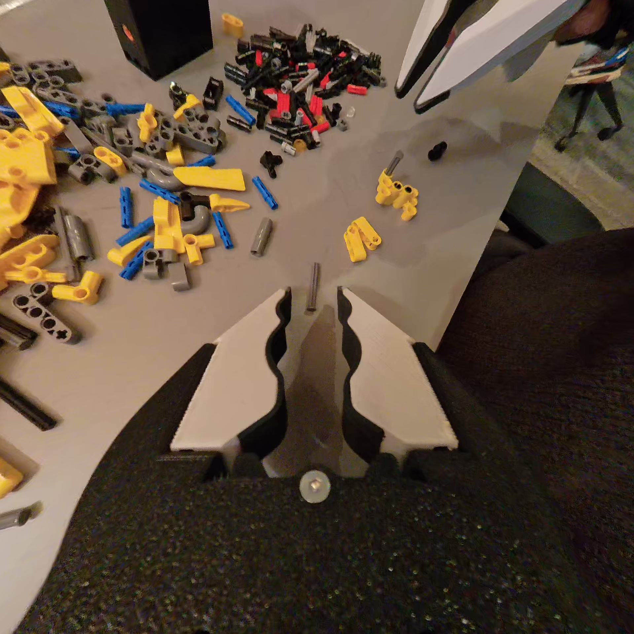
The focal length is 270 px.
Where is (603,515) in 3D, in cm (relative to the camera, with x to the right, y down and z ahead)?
(11.2, 7.8, 10.4)

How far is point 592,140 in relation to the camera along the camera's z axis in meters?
1.547

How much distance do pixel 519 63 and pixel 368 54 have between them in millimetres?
140

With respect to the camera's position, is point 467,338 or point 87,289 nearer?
point 87,289

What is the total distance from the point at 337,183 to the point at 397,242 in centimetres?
6.0

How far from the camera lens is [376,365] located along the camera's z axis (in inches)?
3.37

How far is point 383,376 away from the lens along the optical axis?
0.082m

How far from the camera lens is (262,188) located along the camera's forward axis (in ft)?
0.553

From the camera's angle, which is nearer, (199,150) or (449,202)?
(199,150)

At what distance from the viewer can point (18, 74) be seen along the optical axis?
149 mm

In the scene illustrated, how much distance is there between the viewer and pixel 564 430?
119 mm

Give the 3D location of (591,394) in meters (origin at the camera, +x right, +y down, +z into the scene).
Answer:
(0.122, 0.035, 0.118)

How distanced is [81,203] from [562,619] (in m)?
0.223

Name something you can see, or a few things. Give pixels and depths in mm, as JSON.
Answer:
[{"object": "small black pin", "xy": [437, 151], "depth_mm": 207}, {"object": "thin dark grey axle", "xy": [313, 287], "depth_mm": 160}, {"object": "grey table", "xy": [342, 164], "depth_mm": 194}, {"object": "black box", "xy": [161, 34], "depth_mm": 162}]

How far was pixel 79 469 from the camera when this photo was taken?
117 mm

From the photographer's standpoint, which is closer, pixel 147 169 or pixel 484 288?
pixel 147 169

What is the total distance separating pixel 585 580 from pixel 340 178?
0.236 meters

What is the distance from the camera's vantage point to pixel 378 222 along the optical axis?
188 millimetres
